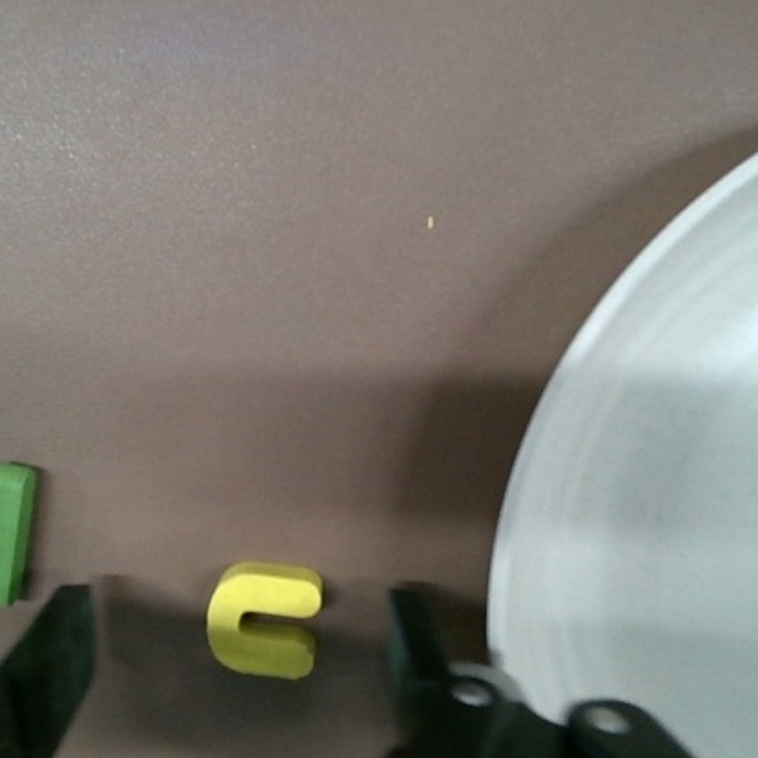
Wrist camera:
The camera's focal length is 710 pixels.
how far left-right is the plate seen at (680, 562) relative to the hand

Just about 92 millimetres to the right.

